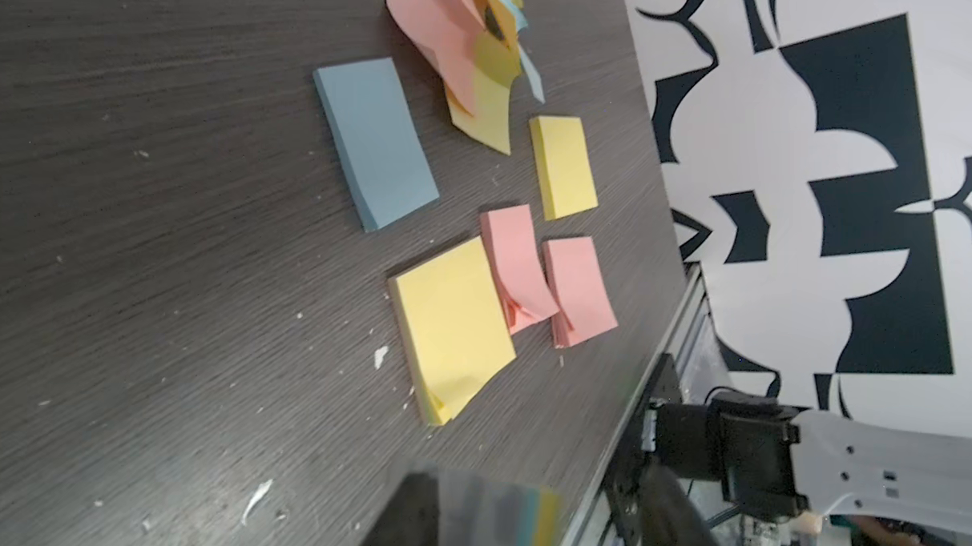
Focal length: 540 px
### Gripper tips nearest to the pink page at pixel (527, 301) or the yellow paper page at pixel (458, 344)? Reply in plain English.
The yellow paper page — that one's closer.

### Check whether the end effector's approach axis comes within 1.3 inches of the blue page at pixel (383, 161).
no

### How far is the blue page at pixel (383, 161) from me, looking through this camera? Reply in plain English.
Estimated at 10.8 inches.

